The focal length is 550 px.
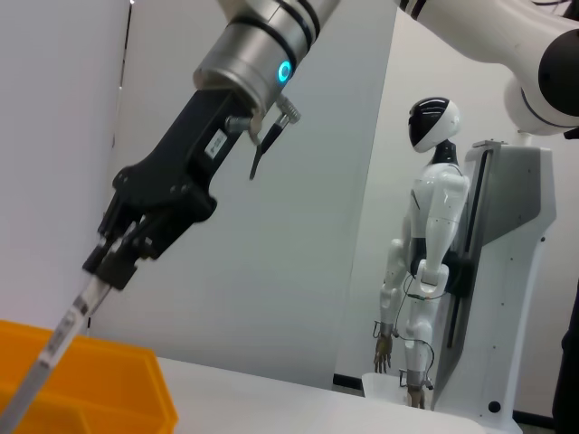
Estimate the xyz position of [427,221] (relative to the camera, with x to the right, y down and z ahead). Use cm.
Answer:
(52.8, 0.6, 202.5)

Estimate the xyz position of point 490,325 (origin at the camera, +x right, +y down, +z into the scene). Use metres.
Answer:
(0.762, 0.389, 2.042)

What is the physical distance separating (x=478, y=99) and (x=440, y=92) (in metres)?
0.189

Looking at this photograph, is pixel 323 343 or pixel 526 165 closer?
pixel 323 343

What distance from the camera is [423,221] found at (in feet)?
6.786

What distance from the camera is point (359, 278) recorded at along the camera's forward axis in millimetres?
2828

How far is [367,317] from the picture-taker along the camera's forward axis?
111.41 inches

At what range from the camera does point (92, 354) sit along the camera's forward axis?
52.3 centimetres

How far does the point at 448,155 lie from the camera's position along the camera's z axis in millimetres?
2128

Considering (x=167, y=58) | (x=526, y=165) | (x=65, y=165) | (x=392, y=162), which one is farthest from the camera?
(x=392, y=162)

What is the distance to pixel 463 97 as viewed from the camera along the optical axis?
2.751 m

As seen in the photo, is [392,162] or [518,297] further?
[392,162]

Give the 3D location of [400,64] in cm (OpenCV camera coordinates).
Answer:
(58.8, -77.9, 278.4)

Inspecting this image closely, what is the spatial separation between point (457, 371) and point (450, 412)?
161 mm

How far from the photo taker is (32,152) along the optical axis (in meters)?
0.623

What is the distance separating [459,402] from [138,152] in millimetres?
1715

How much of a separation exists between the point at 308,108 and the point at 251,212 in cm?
17.8

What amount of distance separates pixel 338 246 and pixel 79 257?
1.251ft

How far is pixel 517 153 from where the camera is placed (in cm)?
202.1

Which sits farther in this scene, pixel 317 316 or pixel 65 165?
pixel 317 316

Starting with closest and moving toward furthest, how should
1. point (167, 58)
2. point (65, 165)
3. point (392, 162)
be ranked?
1. point (65, 165)
2. point (167, 58)
3. point (392, 162)

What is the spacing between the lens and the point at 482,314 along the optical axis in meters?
2.044

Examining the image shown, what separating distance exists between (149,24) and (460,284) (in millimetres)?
1584
